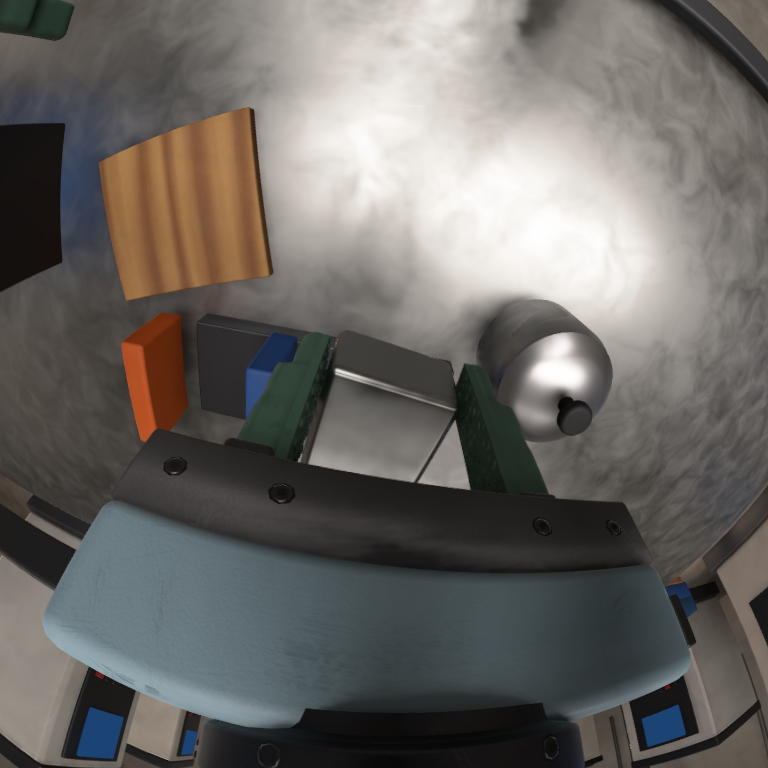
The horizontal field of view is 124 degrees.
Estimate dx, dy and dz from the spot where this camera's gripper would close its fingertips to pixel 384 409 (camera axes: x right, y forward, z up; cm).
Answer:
(-0.4, -1.6, -1.6)

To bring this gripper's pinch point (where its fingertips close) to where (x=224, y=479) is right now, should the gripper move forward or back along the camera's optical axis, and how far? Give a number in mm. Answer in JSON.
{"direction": "back", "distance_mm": 96}

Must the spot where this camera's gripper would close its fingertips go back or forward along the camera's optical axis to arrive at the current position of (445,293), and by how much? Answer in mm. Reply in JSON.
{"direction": "forward", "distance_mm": 171}

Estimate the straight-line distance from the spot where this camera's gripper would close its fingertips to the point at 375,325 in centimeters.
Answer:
19.6

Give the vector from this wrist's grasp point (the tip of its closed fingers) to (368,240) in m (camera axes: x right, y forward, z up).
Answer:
(-0.018, 0.146, 0.121)

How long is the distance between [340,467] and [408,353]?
0.059m

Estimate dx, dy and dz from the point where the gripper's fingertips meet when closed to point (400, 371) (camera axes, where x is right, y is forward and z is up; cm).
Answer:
(0.2, -1.2, -0.2)

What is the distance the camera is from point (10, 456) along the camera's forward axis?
50.9cm

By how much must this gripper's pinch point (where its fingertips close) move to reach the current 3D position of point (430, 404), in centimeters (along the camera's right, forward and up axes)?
(1.4, -1.7, -1.4)

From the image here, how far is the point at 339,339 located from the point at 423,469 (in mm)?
67

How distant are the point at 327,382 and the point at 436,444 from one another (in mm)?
52

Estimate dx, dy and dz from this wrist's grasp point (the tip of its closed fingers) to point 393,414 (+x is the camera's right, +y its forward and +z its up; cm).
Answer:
(-0.1, -1.5, -1.8)

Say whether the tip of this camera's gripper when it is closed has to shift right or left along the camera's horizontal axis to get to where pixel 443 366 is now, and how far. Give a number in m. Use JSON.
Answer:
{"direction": "right", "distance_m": 0.023}

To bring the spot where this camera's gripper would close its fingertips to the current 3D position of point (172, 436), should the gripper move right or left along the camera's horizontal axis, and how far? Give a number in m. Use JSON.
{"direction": "left", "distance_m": 0.046}

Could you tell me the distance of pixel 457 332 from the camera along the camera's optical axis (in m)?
0.344

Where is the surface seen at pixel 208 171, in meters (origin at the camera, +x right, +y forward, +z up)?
(-0.155, 0.249, 0.188)

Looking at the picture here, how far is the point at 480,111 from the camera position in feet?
0.764

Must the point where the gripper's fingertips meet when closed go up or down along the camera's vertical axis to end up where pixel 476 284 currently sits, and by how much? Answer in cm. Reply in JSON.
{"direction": "up", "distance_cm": 8.7}

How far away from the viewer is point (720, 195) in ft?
0.768

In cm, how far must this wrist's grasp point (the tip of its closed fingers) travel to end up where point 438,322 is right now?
20.0
